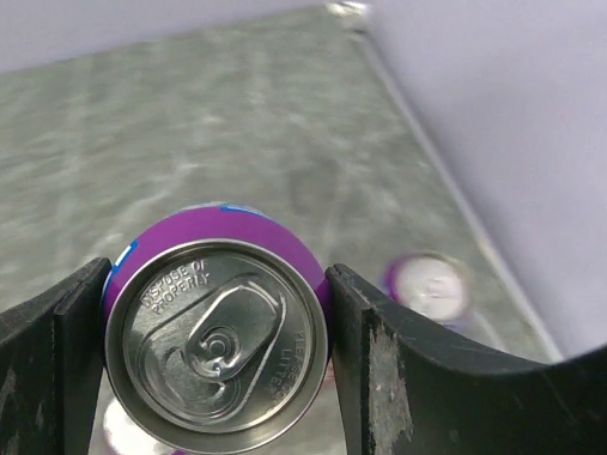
Question: Grasp planning: width of the purple beverage can at <217, 297>, in cm?
Answer: 5.4 centimeters

Question: Depth of the purple beverage can at <217, 297> from the viewer, in cm?
Answer: 11.5 centimeters

